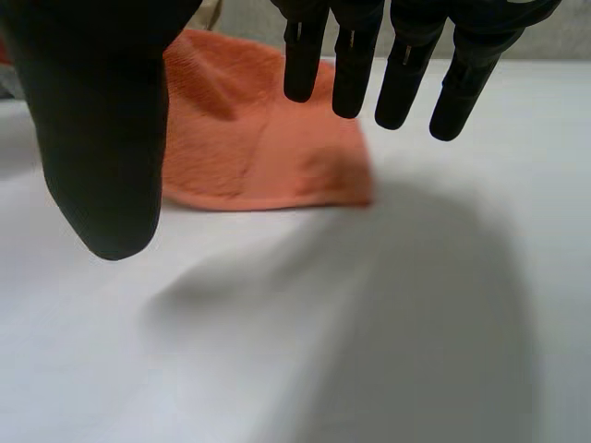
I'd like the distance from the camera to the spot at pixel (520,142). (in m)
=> 0.239
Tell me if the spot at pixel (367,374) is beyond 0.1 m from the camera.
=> Yes
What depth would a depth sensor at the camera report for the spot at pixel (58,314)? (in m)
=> 0.168
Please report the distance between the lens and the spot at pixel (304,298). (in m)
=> 0.163
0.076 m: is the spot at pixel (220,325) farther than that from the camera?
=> Yes
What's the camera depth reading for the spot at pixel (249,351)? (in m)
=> 0.145
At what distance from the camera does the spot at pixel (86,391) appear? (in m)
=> 0.137
